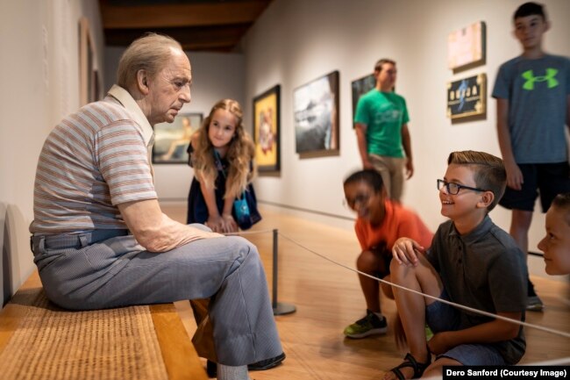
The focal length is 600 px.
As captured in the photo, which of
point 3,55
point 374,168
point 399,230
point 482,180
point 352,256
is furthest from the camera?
point 352,256

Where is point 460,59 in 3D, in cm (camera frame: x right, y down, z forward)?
(138, -103, 473)

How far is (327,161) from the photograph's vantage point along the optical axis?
8.21 metres

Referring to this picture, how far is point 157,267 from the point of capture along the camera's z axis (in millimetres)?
1698

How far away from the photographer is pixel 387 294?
237 cm

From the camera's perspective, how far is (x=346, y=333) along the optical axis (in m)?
2.68

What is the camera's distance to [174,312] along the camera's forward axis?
5.54 feet

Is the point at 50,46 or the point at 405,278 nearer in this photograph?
the point at 405,278

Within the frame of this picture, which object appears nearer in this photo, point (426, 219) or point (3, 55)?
point (3, 55)

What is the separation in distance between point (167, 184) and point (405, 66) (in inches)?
124

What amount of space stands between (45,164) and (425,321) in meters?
1.23

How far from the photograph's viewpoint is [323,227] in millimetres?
7719

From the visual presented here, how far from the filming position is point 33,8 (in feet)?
8.63

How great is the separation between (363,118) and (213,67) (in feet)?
26.2

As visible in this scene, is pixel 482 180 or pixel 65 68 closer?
pixel 482 180

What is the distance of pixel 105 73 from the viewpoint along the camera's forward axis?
11.9 metres

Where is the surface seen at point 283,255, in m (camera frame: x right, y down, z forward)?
(-0.01, 0.56, 5.11)

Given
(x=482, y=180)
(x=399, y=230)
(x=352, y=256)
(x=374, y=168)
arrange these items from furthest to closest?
(x=352, y=256) > (x=374, y=168) > (x=399, y=230) > (x=482, y=180)

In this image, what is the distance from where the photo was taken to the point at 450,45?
498 centimetres

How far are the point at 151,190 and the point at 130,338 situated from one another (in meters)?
0.40

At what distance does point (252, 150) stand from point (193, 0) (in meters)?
8.20

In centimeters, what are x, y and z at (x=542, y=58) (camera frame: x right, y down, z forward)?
(105, -54, 247)

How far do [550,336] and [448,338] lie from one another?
0.54 metres
